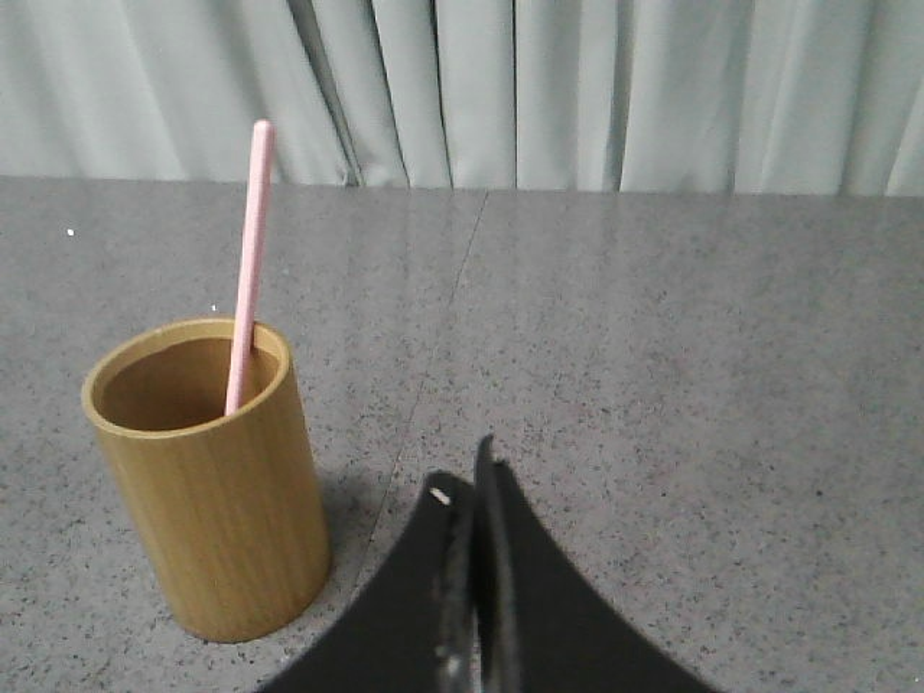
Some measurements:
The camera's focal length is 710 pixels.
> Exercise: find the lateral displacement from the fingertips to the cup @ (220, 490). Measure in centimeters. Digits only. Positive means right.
-9.7
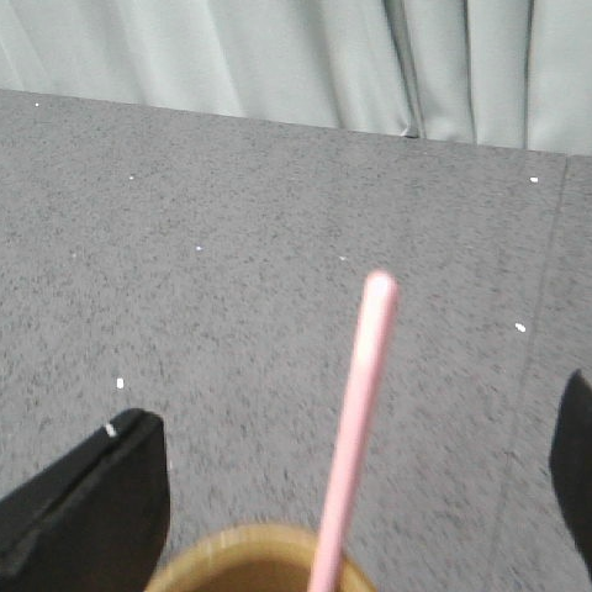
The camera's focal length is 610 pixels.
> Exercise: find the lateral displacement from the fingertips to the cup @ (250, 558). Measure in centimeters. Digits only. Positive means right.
-3.3
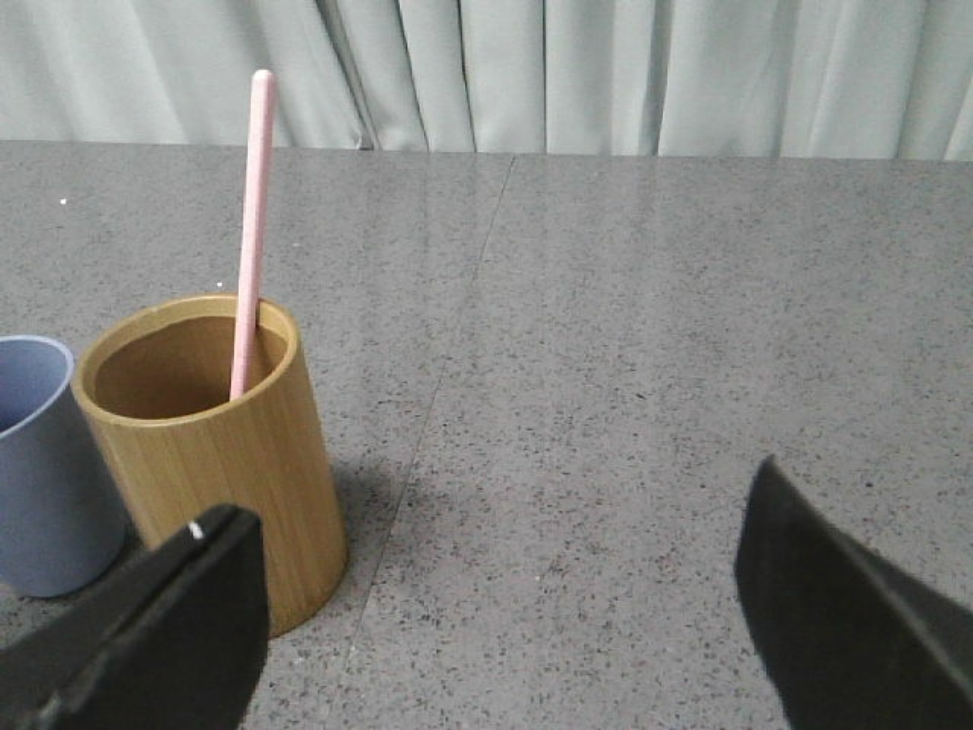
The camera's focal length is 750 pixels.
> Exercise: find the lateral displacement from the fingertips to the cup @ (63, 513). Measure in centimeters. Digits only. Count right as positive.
-18.4
